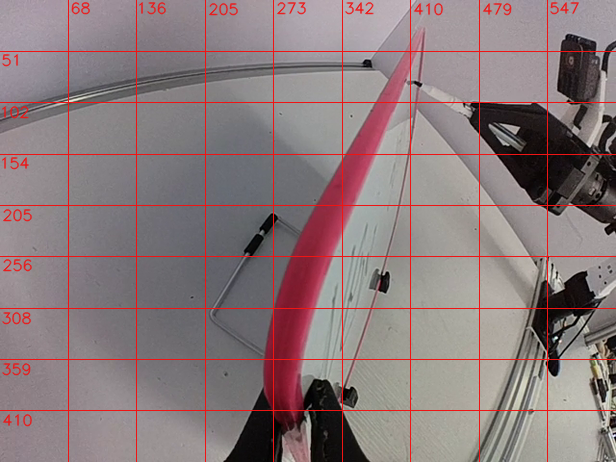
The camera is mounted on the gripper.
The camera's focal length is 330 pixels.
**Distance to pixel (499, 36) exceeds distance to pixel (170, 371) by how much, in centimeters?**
35.3

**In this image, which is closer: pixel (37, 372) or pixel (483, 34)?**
pixel (37, 372)

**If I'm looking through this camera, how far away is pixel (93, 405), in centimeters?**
21.1

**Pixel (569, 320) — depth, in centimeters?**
53.1

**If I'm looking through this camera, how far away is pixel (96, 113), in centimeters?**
36.1

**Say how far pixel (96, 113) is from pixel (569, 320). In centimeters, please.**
95.1

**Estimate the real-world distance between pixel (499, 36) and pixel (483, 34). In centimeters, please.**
4.4

